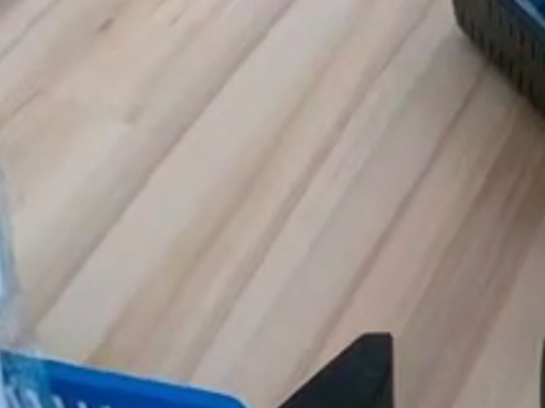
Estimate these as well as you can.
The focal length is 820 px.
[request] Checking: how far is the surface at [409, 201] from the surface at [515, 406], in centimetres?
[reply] 8.9
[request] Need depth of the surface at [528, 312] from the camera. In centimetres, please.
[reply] 27.9
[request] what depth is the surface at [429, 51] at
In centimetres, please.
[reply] 35.8
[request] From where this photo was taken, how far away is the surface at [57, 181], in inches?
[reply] 13.0
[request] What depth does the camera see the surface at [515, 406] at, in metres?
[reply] 0.260
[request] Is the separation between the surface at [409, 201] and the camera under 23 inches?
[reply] Yes.
